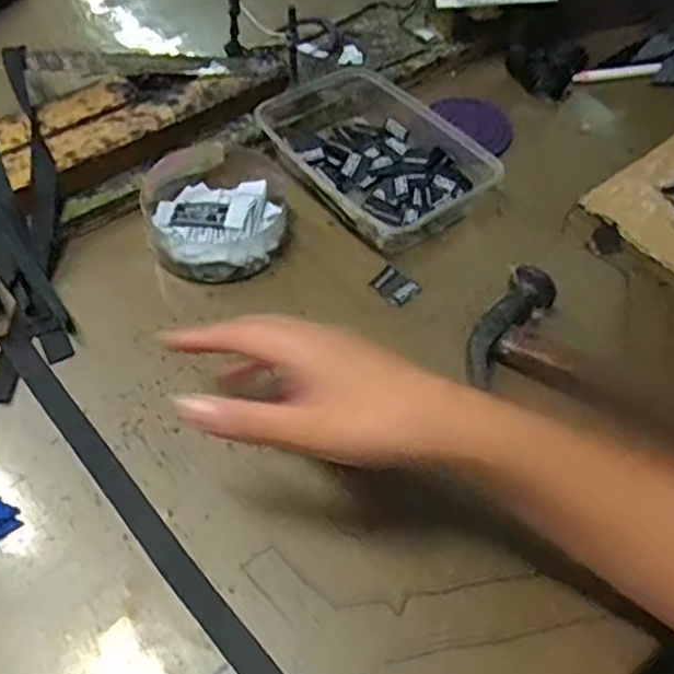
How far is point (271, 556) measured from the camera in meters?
0.377

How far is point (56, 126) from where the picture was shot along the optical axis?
516 mm

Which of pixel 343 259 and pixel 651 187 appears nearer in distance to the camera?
pixel 343 259

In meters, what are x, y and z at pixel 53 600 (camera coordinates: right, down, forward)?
(-0.140, 0.130, 0.360)

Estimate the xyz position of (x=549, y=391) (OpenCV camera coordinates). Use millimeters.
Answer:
(132, 33, 450)

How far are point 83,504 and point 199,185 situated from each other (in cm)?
25.2

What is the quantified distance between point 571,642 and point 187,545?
0.198 metres

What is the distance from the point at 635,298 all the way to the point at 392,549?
257 millimetres

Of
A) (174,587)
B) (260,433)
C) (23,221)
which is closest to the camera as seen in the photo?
(260,433)

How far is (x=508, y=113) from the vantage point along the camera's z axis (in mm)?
652

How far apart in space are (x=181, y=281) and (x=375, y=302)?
0.132m

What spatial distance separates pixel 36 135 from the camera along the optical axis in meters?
0.507

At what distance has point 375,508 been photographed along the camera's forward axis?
1.301 feet

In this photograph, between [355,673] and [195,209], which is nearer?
[355,673]

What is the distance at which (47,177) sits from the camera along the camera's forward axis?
1.611 feet

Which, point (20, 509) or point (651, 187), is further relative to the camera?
point (651, 187)

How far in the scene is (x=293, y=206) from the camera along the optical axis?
21.55 inches

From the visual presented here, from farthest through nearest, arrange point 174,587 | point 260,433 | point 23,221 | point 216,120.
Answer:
point 216,120, point 23,221, point 174,587, point 260,433

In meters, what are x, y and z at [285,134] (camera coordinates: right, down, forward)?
(-0.042, -0.164, 0.588)

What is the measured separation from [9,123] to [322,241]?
0.236 metres

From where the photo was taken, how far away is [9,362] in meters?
0.440

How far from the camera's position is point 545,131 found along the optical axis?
0.648 metres

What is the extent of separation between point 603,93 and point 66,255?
1.590 feet
